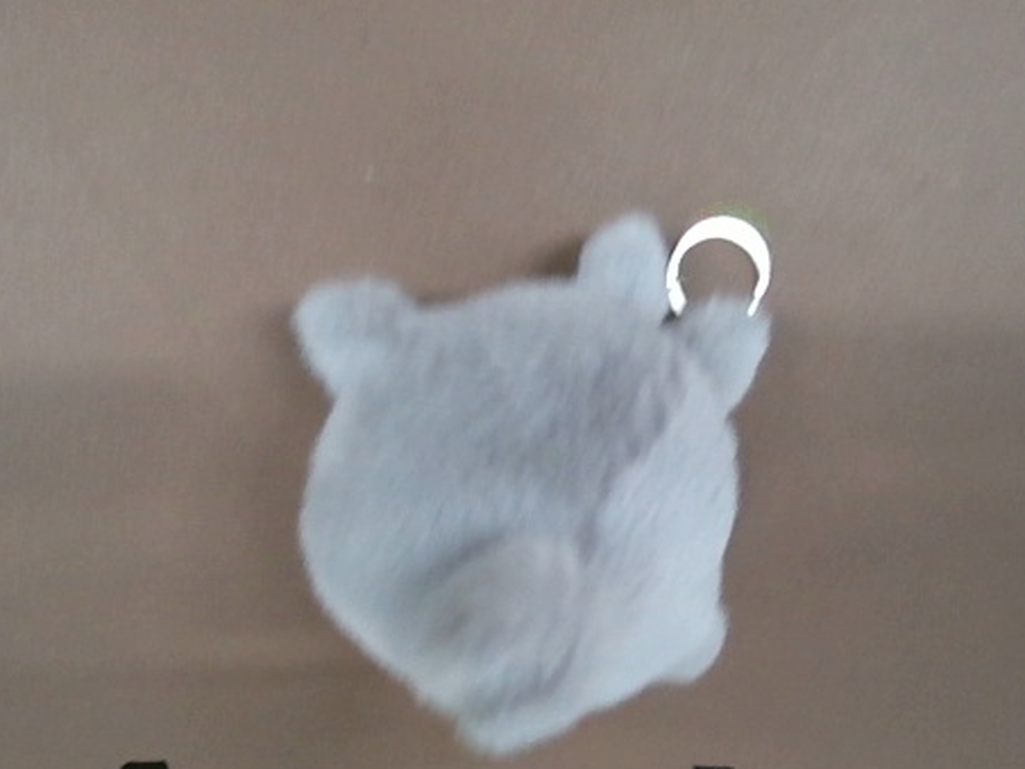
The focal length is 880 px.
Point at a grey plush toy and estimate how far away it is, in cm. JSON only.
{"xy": [520, 502], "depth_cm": 15.9}
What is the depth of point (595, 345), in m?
0.161
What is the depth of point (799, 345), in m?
0.214
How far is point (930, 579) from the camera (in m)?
0.229
